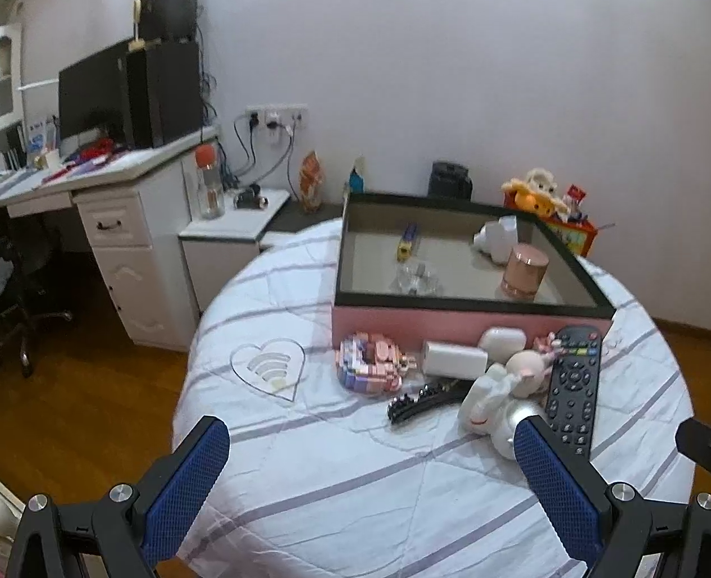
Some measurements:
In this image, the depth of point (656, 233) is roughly 1149 mm.
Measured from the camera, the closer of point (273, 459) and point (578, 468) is point (578, 468).
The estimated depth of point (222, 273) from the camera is 1135 mm.
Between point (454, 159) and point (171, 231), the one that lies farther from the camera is point (454, 159).
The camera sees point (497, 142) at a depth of 1119 mm.
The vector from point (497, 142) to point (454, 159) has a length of 176 mm.
